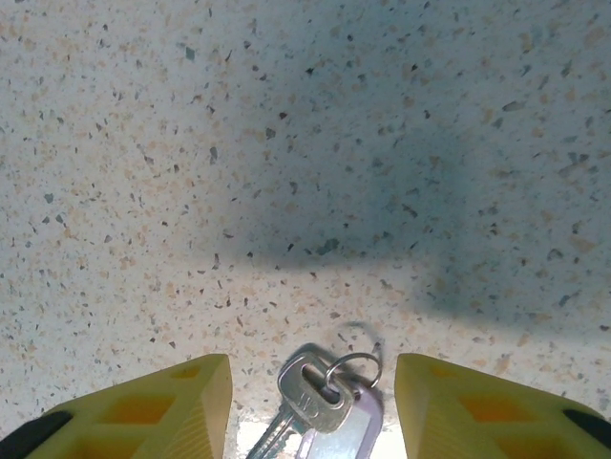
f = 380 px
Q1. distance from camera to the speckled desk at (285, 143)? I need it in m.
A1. 0.112

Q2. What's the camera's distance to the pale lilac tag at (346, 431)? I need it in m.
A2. 0.120

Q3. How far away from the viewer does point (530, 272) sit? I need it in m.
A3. 0.099

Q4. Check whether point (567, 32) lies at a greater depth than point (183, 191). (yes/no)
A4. no

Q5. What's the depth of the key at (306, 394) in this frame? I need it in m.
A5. 0.122

